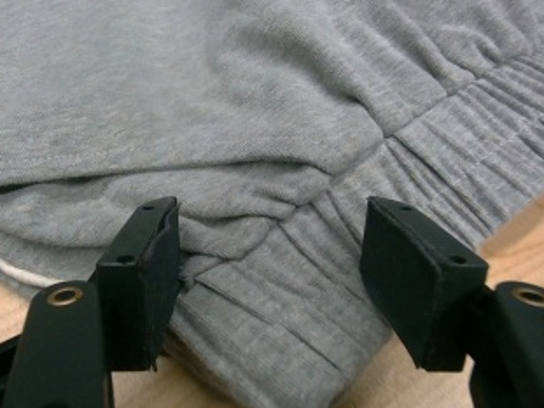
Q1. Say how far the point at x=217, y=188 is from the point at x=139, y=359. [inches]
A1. 2.0

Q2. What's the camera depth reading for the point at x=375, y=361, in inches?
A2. 3.6

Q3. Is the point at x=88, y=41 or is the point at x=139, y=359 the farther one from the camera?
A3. point at x=88, y=41

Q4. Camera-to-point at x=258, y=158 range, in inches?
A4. 4.4

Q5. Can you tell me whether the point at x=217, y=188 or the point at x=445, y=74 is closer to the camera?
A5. point at x=217, y=188

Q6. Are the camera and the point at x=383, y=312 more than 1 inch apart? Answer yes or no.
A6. Yes.

